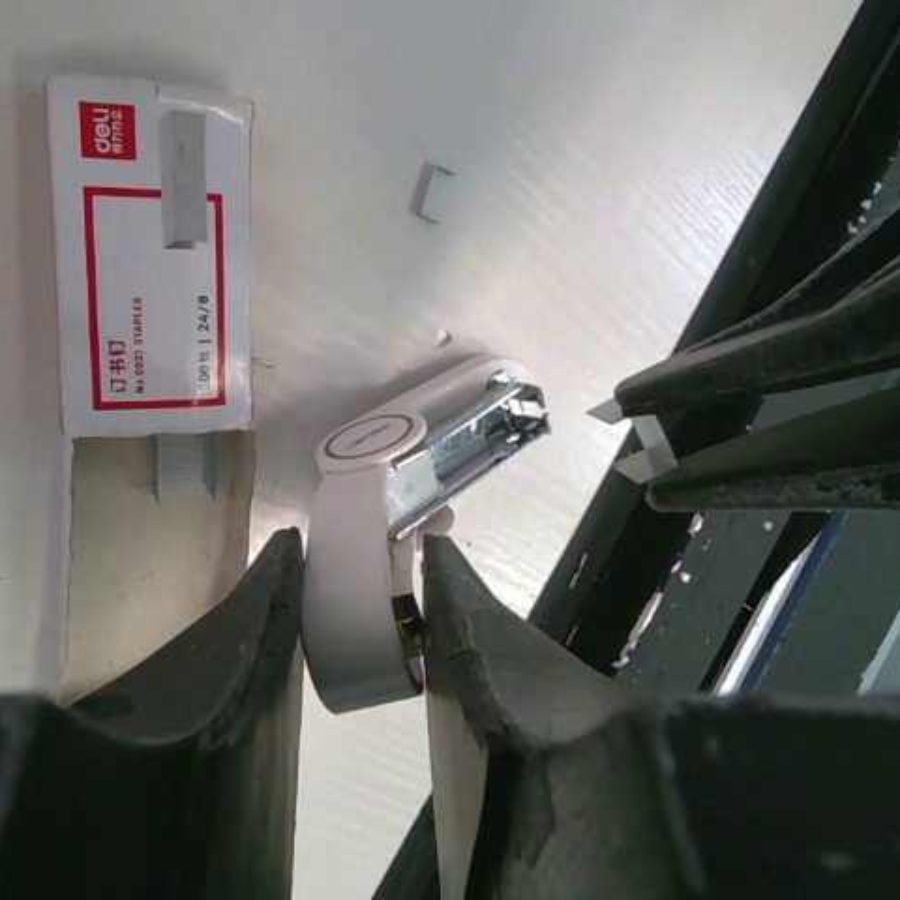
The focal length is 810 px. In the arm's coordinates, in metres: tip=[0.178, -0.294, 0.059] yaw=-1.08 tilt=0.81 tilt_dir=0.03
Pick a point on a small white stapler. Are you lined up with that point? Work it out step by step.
Small white stapler: at (402, 460)
Where the gripper would land if lowered vertically: (366, 550)
Gap right in the picture ~ 0.015 m
Gap up in the picture ~ 0.013 m
Picture right, in the arm's axes = (cos(yaw), sin(yaw)) = (cos(-1.08), sin(-1.08)) = (0.471, -0.882)
Picture up, in the arm's axes = (-sin(yaw), cos(yaw)) = (0.882, 0.471)
Move = gap right * picture right + gap up * picture up = 0.015 * (0.471, -0.882) + 0.013 * (0.882, 0.471) = (0.019, -0.007) m
Goal = tip + move = (0.178, -0.294) + (0.019, -0.007) = (0.197, -0.301) m
Length of the move = sqrt(0.019**2 + (-0.007)**2) = 0.02025 m
Lined up (within 0.02 m)? 0.02025 >= 0.02, so no
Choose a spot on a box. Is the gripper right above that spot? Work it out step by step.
Box: at (147, 139)
Where the gripper would land if lowered vertically: (366, 550)
Gap right in the picture ~ -0.031 m
Gap up in the picture ~ 0.076 m
Picture right, in the arm's axes = (cos(yaw), sin(yaw)) = (cos(-1.08), sin(-1.08)) = (0.471, -0.882)
Picture up, in the arm's axes = (-sin(yaw), cos(yaw)) = (0.882, 0.471)
Move = gap right * picture right + gap up * picture up = -0.031 * (0.471, -0.882) + 0.076 * (0.882, 0.471) = (0.052, 0.063) m
Goal = tip + move = (0.178, -0.294) + (0.052, 0.063) = (0.230, -0.231) m
Length of the move = sqrt(0.052**2 + 0.063**2) = 0.082 m
Lined up (within 0.02 m)? 0.082 >= 0.02, so no
